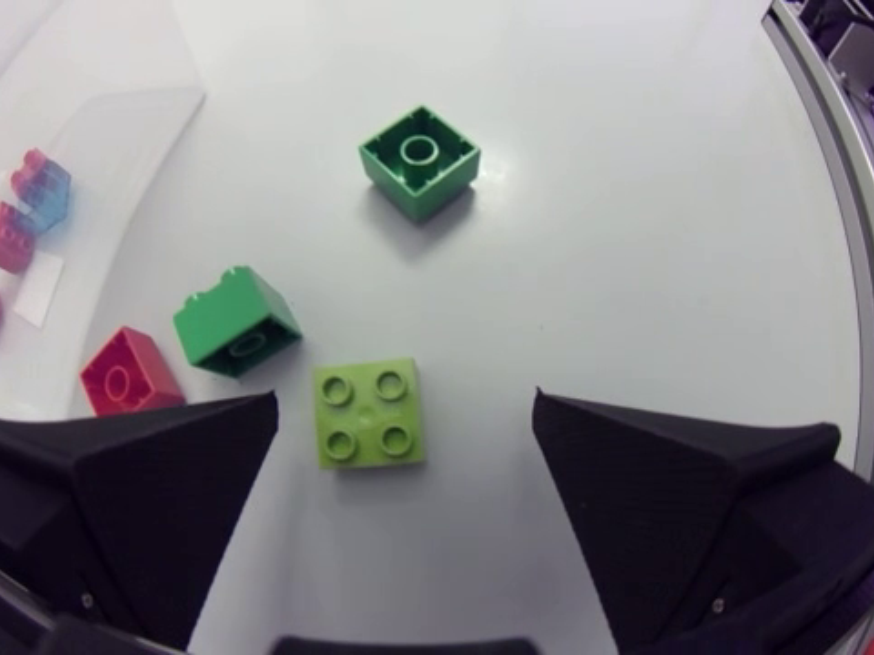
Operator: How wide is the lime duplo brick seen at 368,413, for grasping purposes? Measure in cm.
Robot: 3.1 cm
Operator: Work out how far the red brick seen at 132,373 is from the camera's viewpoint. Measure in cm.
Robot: 12.6 cm
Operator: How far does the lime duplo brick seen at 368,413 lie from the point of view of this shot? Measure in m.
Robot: 0.117 m
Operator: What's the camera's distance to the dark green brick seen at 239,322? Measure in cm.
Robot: 11.6 cm
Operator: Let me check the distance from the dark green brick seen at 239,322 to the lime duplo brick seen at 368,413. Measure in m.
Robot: 0.047 m
